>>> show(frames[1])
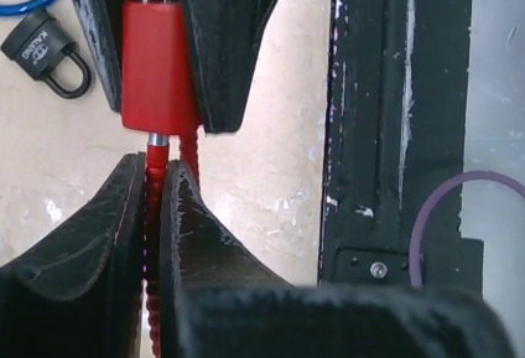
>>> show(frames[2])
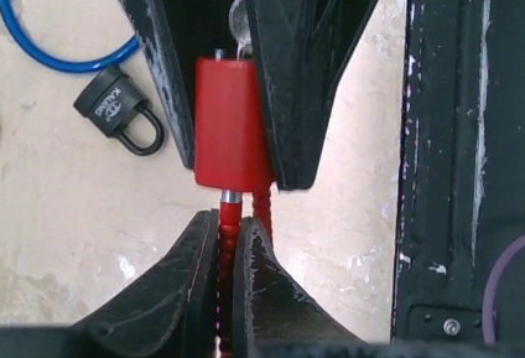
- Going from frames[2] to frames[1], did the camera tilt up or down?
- down
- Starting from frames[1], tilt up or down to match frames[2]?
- up
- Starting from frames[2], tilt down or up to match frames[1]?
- down
